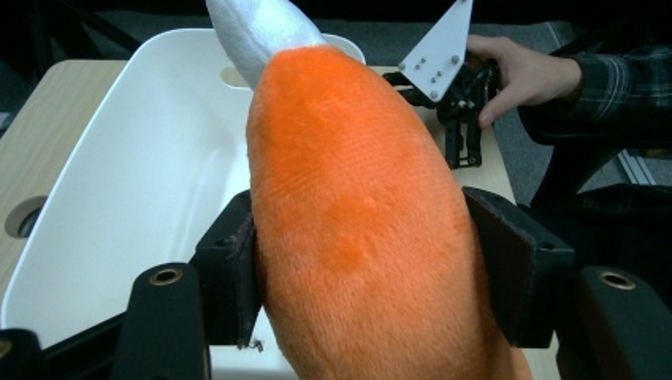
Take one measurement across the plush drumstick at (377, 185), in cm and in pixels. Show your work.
True span ≈ 4.7 cm
Edge pixels: (258, 230), (443, 161)
Span in the image = √((443 − 258)² + (230 − 161)²) = 197 px
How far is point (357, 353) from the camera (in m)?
0.064
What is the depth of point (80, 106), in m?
0.430
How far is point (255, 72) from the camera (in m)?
0.097
